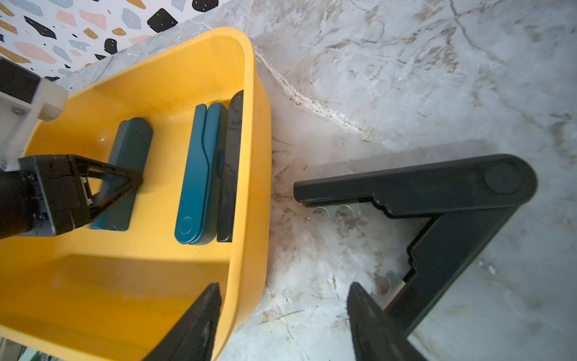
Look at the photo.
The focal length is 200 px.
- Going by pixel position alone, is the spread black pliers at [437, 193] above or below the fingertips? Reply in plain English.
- In the image, the spread black pliers at [437, 193] is above the fingertips.
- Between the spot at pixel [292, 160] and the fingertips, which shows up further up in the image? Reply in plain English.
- The spot at pixel [292, 160] is further up in the image.
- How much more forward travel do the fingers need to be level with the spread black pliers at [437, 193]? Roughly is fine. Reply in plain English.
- The along-axis distance from the fingertips to the spread black pliers at [437, 193] works out to 2 inches.
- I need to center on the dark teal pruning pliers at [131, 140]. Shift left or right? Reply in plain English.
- The dark teal pruning pliers at [131, 140] is positioned to the gripper's left.
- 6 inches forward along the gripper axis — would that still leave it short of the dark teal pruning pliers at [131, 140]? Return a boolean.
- True
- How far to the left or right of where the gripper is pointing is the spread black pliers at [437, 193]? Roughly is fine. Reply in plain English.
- The sideways correction needed to align the end effector with the spread black pliers at [437, 193] is 4 inches to the right.
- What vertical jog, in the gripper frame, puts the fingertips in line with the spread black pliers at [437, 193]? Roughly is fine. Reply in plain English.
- The up/down move of the end effector in its own frame that lines it up with the spread black pliers at [437, 193] is 1 inch up.
